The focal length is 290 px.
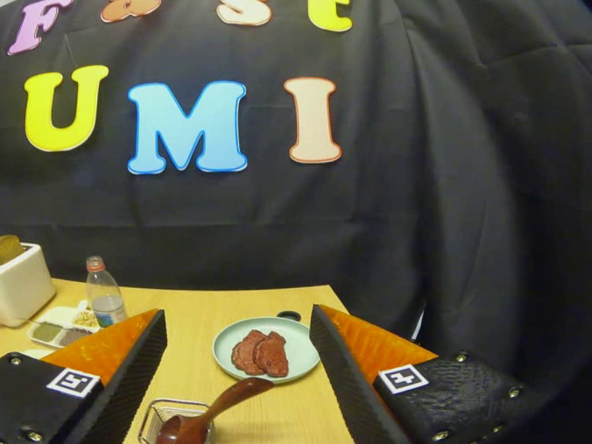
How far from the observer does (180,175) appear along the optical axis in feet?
2.39

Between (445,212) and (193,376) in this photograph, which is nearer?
(193,376)

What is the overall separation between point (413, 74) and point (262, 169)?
2.227 feet

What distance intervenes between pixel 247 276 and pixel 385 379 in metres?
0.79

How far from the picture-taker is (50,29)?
0.46 meters

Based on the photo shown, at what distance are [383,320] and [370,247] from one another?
0.28m

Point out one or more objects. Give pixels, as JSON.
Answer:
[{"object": "water bottle", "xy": [104, 298]}, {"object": "wooden spoon", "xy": [208, 417]}]

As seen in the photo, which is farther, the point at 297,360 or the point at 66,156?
the point at 66,156

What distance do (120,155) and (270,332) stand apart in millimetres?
662

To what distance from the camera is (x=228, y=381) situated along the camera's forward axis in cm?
38.3

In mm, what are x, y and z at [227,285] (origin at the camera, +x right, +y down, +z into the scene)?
(-202, 223, 825)

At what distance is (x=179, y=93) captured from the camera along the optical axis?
2.214ft

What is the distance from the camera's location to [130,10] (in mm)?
549

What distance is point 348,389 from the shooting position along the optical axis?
87 millimetres

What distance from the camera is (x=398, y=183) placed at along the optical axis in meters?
0.84

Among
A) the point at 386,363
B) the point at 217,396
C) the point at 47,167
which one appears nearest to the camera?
the point at 386,363

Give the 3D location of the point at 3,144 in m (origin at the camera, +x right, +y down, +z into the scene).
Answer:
(-0.958, -0.268, 0.511)

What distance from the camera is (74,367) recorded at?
0.213 feet
